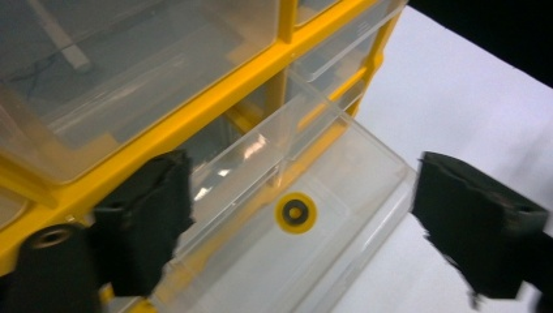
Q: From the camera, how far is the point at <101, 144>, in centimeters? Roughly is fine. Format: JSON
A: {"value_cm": 10}
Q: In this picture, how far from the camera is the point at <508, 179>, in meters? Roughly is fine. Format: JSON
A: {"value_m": 0.36}
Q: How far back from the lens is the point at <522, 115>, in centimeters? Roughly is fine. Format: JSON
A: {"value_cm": 41}
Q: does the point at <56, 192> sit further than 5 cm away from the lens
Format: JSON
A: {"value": true}
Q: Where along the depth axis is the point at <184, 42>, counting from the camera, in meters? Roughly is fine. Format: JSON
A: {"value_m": 0.10}
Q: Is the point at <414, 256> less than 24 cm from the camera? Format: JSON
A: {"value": false}
